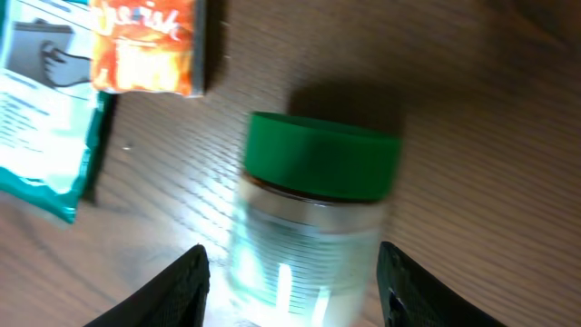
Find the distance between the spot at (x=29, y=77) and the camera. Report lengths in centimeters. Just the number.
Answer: 16.7
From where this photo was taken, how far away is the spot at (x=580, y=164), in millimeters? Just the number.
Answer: 146
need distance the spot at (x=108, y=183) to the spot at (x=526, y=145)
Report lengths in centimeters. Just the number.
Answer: 24.3
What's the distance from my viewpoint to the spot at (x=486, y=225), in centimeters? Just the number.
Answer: 15.9
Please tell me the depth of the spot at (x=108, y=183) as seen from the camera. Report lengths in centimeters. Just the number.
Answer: 19.1
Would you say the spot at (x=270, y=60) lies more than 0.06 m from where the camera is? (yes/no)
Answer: Yes.
